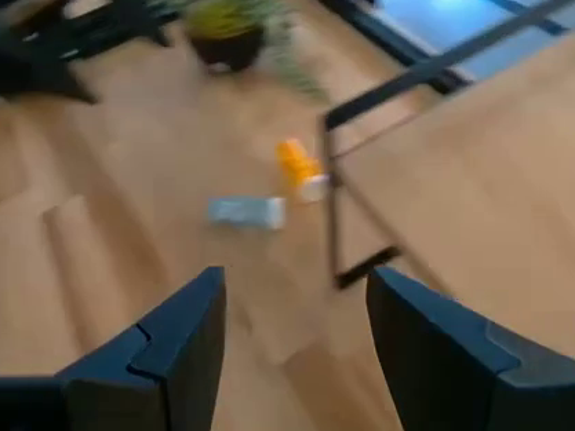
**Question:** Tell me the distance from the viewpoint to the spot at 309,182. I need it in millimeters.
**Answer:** Its depth is about 412 millimeters.

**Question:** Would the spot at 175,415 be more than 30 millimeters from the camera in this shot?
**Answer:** Yes

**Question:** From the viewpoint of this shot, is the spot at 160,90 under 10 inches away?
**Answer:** No

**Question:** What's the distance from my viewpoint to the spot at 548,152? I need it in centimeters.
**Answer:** Depth: 22.8 centimeters.

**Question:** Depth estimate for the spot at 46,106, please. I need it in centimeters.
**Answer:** 51.9 centimeters, roughly.

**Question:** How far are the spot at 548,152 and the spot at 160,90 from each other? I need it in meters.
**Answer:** 0.415 meters

